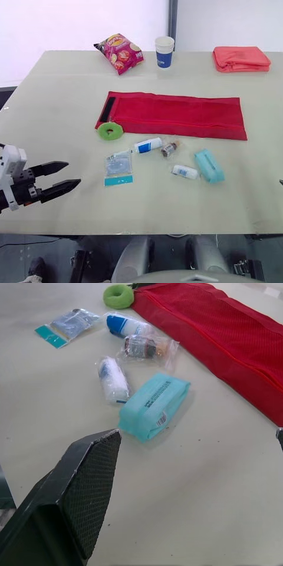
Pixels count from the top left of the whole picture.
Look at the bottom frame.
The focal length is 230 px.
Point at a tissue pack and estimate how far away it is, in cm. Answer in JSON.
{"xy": [154, 405], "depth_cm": 25.2}
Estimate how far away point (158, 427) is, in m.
0.245
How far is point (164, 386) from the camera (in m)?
0.272
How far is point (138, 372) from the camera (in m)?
0.336
